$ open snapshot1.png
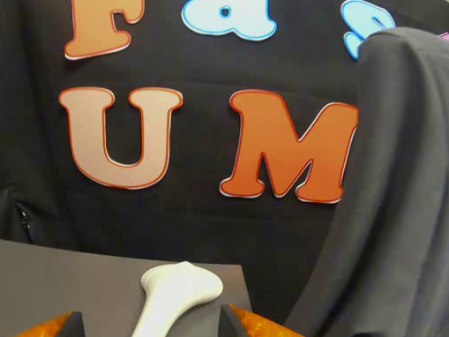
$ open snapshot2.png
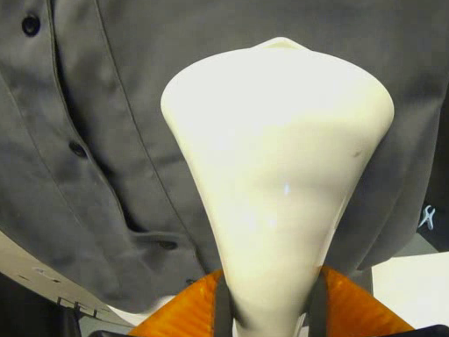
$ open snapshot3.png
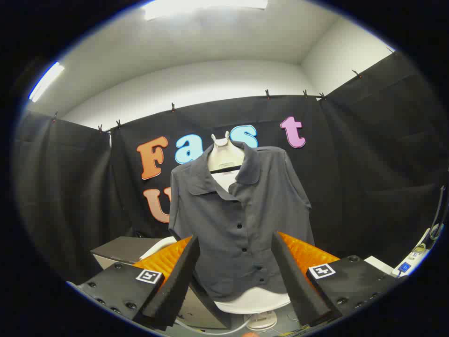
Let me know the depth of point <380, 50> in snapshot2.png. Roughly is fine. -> 11 centimetres
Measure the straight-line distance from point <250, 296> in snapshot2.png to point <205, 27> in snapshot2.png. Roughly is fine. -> 14 centimetres
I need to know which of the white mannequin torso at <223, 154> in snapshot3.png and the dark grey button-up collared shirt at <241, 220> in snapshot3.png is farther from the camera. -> the white mannequin torso
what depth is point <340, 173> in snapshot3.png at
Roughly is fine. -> 114 centimetres
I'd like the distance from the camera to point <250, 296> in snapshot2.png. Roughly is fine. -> 11 centimetres
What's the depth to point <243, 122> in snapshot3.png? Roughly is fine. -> 125 centimetres
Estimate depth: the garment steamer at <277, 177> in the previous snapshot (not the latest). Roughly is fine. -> 11 centimetres
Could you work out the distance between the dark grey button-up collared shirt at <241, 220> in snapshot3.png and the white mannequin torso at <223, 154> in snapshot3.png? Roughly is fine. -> 25 centimetres
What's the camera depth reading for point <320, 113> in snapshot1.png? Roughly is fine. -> 74 centimetres
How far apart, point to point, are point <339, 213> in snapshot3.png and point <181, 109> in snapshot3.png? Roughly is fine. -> 189 centimetres
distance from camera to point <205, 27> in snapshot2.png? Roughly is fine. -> 12 centimetres
